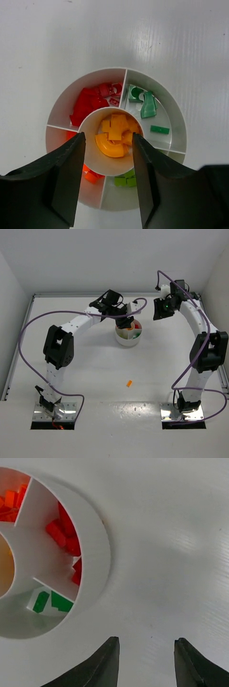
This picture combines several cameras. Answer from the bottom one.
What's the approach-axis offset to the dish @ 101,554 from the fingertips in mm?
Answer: 117 mm
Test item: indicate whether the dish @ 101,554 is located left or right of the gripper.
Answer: left
